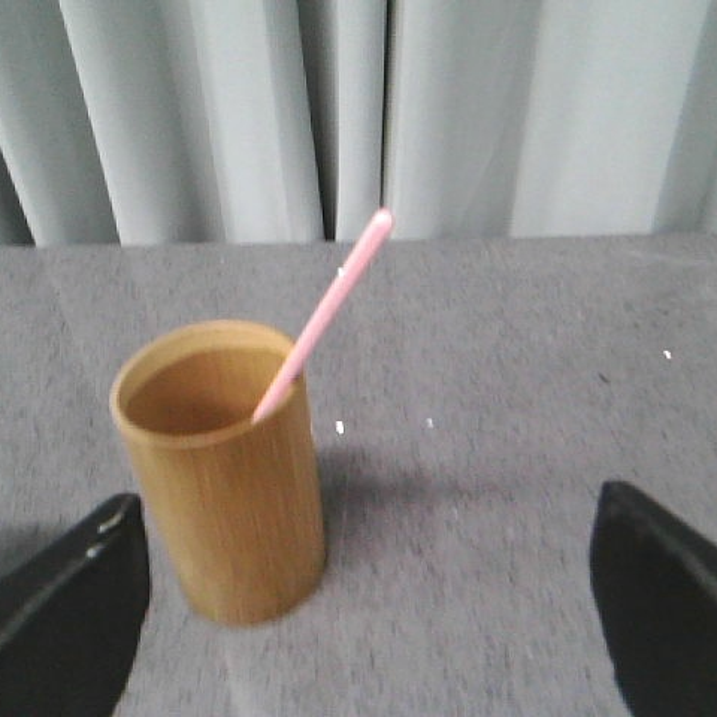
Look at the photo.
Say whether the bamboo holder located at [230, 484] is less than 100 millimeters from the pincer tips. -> no
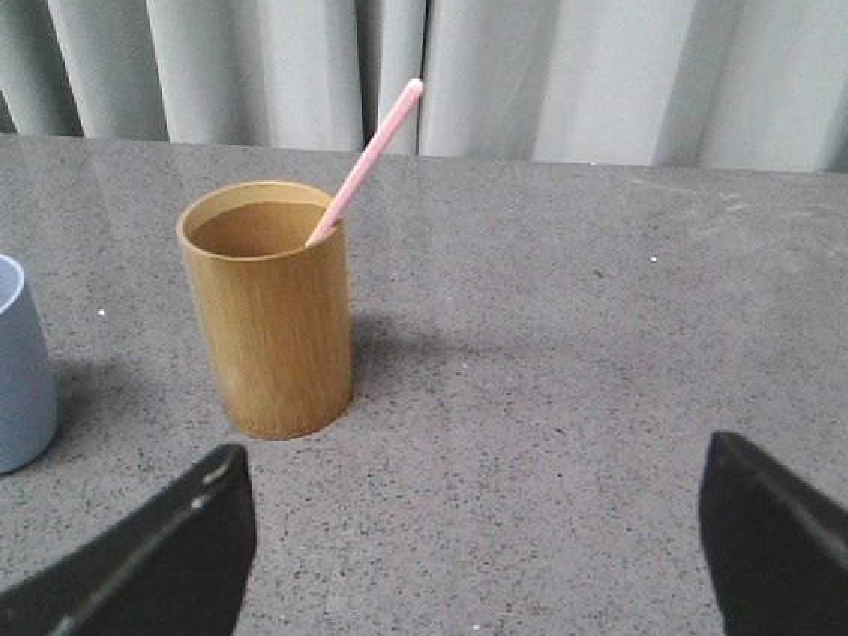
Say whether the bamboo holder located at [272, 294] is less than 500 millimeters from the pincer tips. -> yes
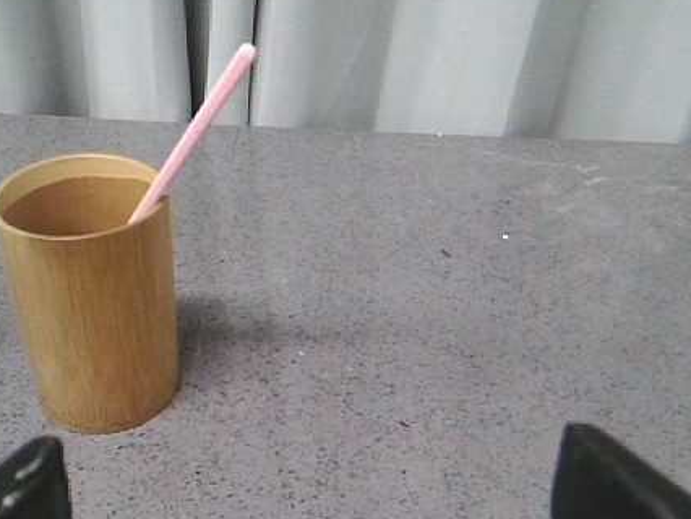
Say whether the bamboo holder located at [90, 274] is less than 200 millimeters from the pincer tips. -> no
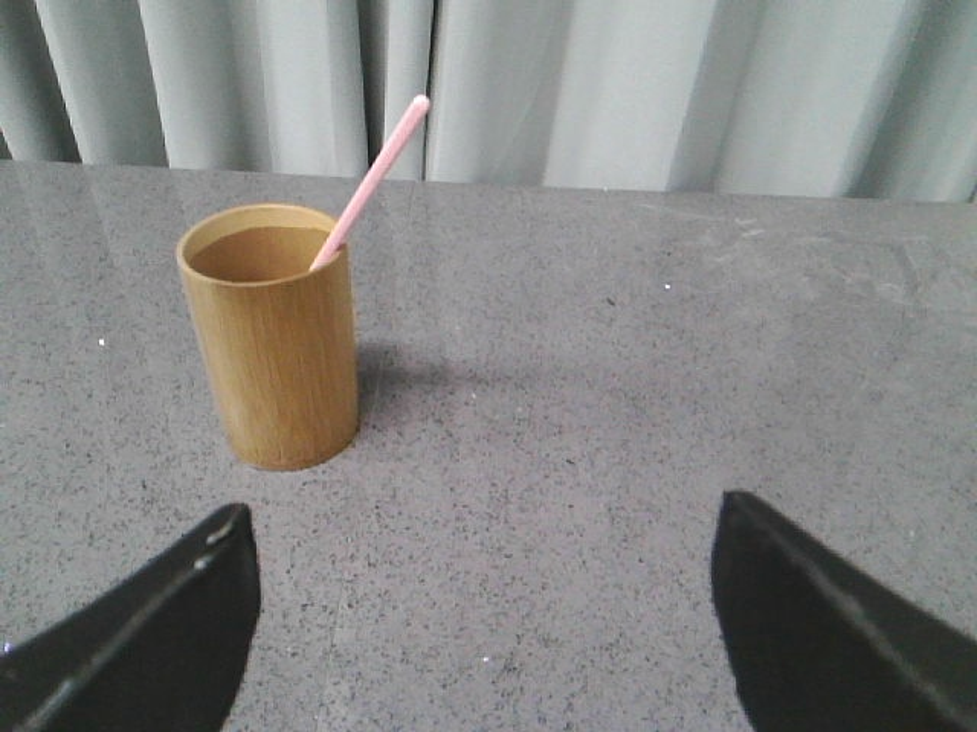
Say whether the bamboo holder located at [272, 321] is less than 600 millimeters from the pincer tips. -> yes
